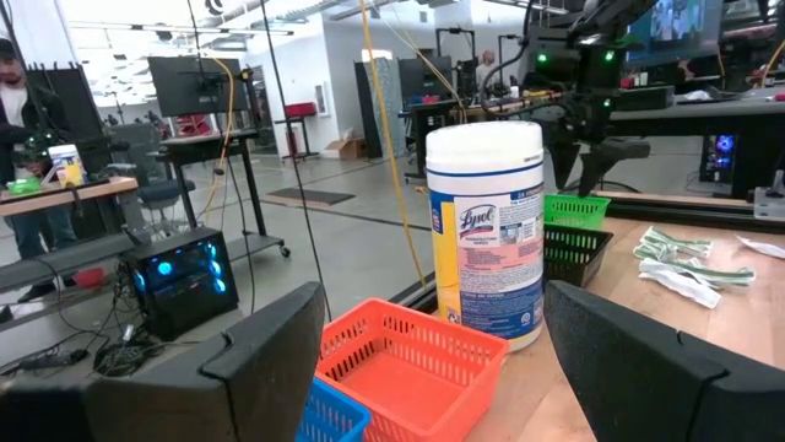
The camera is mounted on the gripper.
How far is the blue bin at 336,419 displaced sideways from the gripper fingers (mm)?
left: 51
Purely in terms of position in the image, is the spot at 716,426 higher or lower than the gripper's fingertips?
lower
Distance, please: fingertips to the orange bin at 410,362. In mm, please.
293
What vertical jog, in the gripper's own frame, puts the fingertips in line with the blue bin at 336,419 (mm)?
down: 161
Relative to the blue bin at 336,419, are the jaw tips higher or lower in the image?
higher
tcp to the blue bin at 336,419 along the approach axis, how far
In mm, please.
112
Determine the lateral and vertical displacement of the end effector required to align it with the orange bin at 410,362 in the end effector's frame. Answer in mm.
right: 3, down: 198
